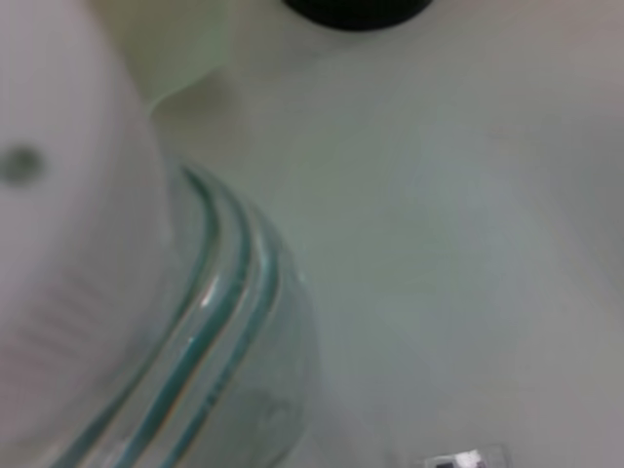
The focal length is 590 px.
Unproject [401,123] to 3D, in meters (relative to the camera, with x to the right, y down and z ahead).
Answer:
(0.038, -0.045, 0.237)

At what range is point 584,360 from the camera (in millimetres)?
208

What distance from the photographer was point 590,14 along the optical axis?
0.255 meters

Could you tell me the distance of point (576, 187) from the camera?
0.751 ft

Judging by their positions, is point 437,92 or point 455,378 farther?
point 437,92

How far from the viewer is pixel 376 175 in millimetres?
229

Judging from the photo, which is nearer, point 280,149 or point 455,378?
point 455,378

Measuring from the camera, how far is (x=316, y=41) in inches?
9.78

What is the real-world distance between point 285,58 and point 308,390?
0.134 meters

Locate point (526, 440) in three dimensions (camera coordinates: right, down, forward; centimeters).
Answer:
(7.3, 6.8, 19.9)

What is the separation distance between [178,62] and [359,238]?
0.337ft

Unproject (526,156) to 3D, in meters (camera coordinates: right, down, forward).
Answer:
(0.086, -0.031, 0.233)

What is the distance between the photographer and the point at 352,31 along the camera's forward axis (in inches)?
9.83

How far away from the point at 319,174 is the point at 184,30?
3.29 inches

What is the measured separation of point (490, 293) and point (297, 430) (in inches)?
3.29

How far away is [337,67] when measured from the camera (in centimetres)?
24.4

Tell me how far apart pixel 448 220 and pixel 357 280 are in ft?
0.138

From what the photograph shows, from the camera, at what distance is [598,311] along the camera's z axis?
0.213 m

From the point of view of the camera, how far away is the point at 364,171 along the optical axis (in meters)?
0.230

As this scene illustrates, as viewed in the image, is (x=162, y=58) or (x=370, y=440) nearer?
(x=370, y=440)

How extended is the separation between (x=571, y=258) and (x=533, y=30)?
10.0 centimetres
